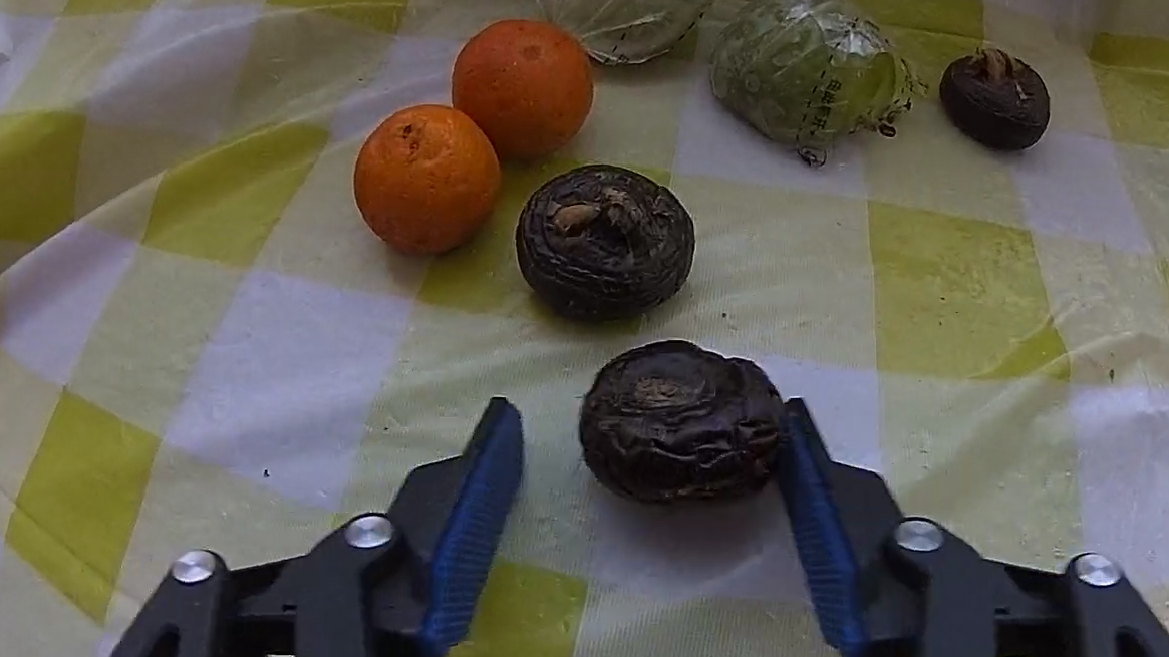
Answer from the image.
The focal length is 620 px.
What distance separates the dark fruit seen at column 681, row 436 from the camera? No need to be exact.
10 cm
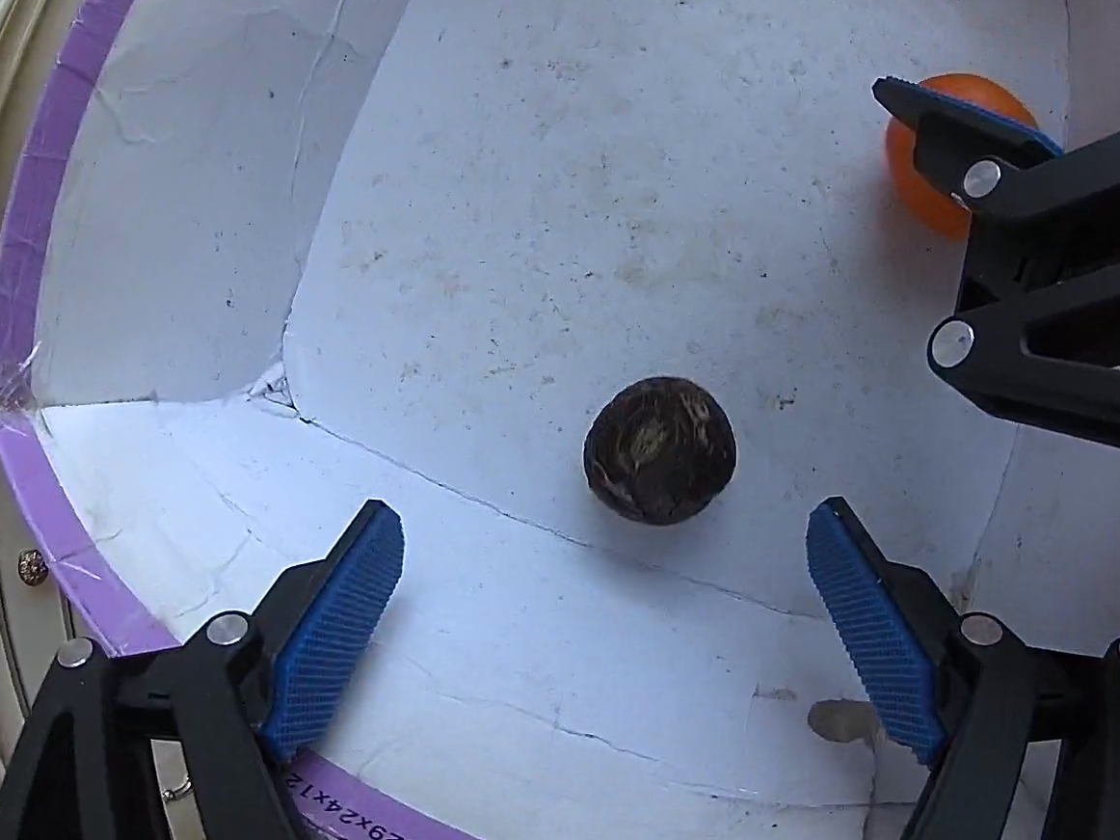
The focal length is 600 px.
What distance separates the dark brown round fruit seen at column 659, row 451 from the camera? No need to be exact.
14 cm
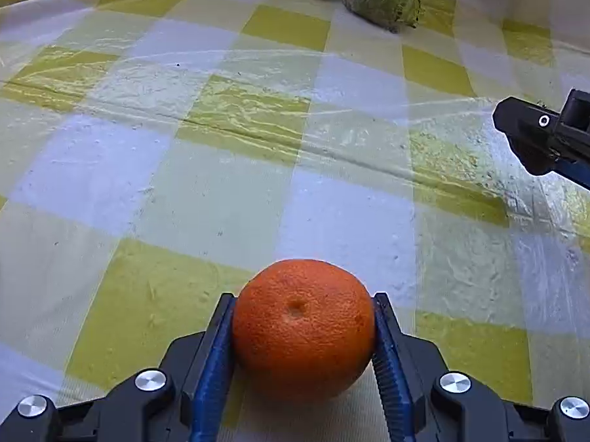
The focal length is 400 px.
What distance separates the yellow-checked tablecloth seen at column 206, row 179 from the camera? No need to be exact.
16 cm
